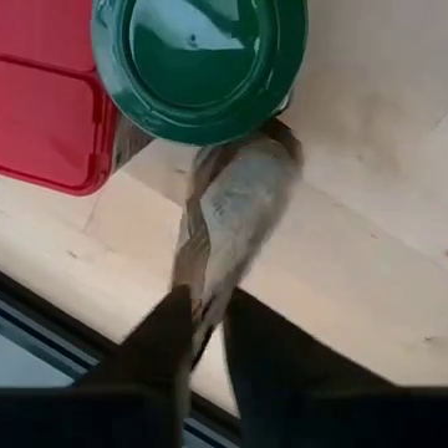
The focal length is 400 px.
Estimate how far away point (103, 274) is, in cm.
24.5
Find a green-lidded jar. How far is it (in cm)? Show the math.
Location: (198, 57)
Endpoints: (100, 72), (296, 72)
Apparent span = 296 - 100 = 196 px
Real span: about 4.1 cm
Depth = focal length * real span / apparent span = 400 * 4.1 / 196 = 8.4 cm
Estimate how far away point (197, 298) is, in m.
0.09
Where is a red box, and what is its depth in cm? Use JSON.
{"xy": [45, 110], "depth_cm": 12.0}
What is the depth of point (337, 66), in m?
0.17
